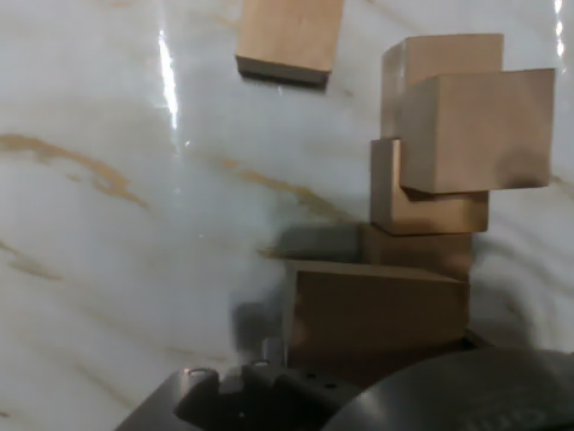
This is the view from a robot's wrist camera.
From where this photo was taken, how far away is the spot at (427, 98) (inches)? Looks like 11.0 in.
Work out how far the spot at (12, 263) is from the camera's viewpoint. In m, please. Approximately 0.367 m.
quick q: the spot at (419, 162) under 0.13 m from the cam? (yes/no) no
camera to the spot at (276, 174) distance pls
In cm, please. Around 38.0 cm.
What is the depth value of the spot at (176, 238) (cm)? I'd estimate 37.8 cm.
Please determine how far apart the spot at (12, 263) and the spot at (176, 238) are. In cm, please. About 11.2 cm, straight-line.
